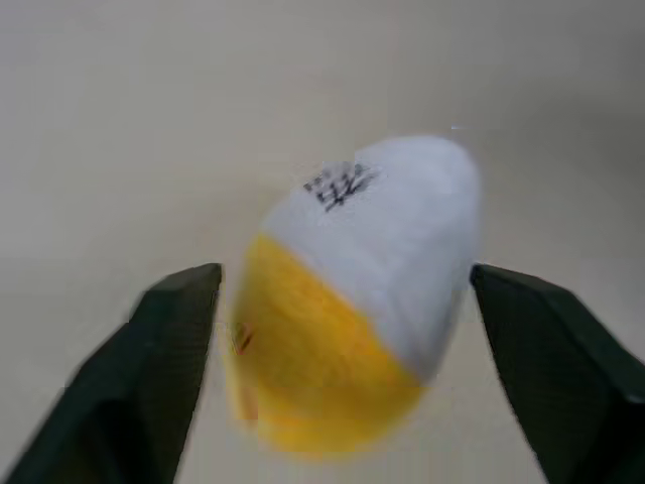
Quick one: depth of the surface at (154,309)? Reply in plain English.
It's roughly 7.1 cm from the lens.
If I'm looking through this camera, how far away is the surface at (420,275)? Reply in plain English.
It's about 9.2 cm away.
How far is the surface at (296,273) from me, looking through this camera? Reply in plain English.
Maybe 9.0 cm.
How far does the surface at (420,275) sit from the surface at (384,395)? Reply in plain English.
Roughly 2.8 cm.
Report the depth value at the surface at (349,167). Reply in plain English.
Roughly 10.7 cm.
